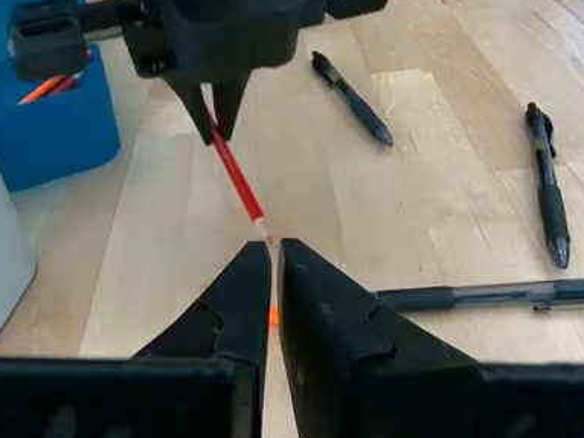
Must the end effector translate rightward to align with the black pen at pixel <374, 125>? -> yes
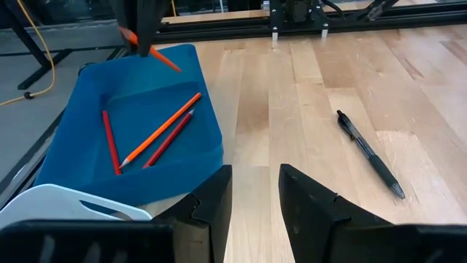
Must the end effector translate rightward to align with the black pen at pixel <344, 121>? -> yes
